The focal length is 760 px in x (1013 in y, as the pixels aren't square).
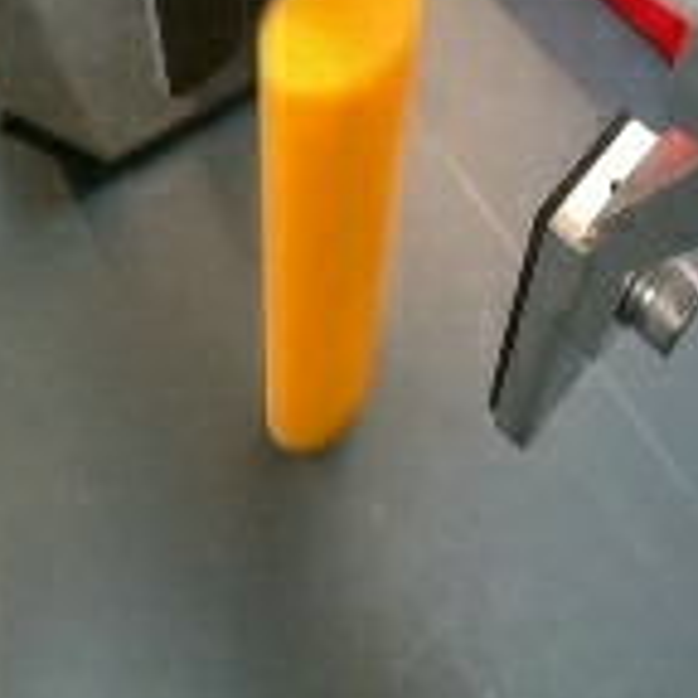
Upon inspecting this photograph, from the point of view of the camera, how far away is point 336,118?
5.16 inches

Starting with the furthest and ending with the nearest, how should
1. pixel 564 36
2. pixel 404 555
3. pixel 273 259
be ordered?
pixel 564 36 > pixel 404 555 > pixel 273 259

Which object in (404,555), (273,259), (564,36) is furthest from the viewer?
(564,36)

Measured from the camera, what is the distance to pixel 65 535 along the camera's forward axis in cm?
19.6

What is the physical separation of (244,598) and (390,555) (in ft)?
0.128

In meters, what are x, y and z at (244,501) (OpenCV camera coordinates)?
(-0.028, 0.031, 0.204)

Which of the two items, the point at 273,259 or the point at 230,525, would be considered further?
the point at 230,525

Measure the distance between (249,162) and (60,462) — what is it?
9.7 cm

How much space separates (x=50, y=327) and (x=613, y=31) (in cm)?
22.0

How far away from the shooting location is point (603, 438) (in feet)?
0.723

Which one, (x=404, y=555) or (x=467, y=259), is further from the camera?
(x=467, y=259)

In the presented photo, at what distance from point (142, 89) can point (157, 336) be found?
0.235 feet

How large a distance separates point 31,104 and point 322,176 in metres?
0.126

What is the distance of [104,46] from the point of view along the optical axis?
10.27 inches

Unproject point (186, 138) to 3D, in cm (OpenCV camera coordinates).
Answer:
(-5.5, -5.4, 25.5)

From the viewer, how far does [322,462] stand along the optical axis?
21.1cm

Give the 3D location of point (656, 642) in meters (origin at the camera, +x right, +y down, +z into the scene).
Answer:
(0.079, 0.057, 0.197)

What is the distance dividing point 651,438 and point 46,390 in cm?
17.5

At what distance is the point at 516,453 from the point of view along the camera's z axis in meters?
0.216

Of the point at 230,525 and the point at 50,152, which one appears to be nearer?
the point at 230,525

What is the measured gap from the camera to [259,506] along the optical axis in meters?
0.204

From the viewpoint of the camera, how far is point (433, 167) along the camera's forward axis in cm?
25.8

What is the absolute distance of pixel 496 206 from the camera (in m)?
0.253
